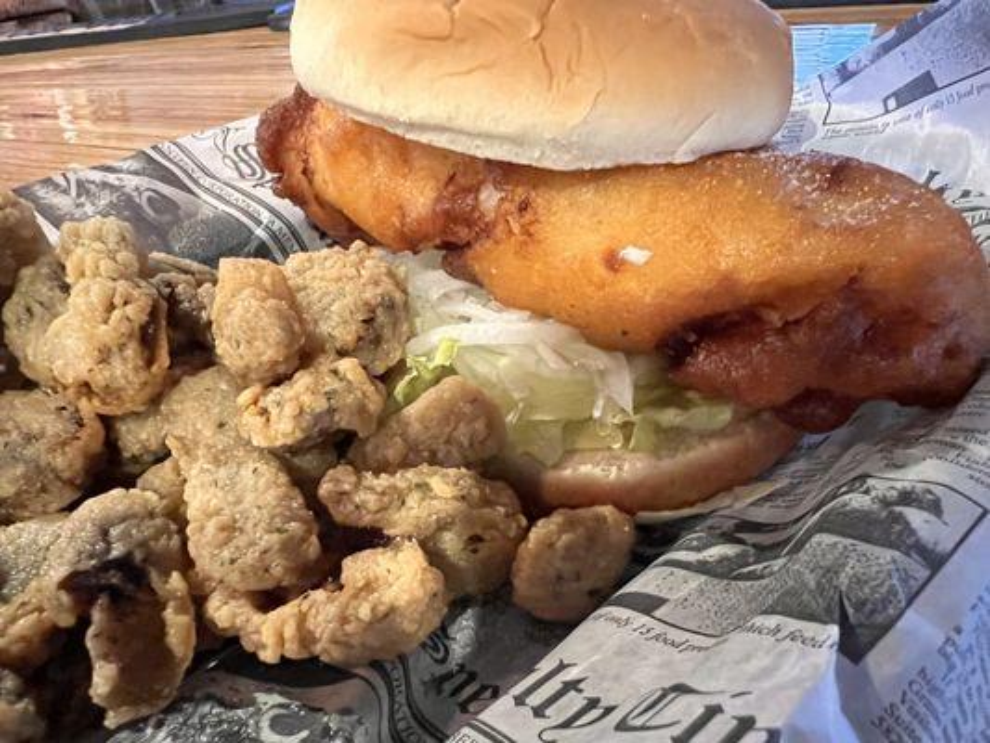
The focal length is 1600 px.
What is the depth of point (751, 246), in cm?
33.5
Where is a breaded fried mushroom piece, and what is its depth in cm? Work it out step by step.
Position in the image: (342, 612)
Edge pixels: (214, 630), (444, 591)
Apparent size = sqrt((444 - 214)^2 + (630 - 591)^2) = 233 px
Real size ≈ 4.5 cm
Depth = focal length * real size / apparent size = 1600 * 4.5 / 233 = 30.9 cm
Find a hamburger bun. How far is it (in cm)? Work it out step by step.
Position in the image: (651, 472)
Edge pixels: (491, 472), (795, 443)
Apparent size = sqrt((795 - 491)^2 + (472 - 443)^2) = 305 px
Real size ≈ 6.9 cm
Depth = focal length * real size / apparent size = 1600 * 6.9 / 305 = 36.2 cm
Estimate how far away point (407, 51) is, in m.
0.354
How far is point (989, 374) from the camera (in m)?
0.342
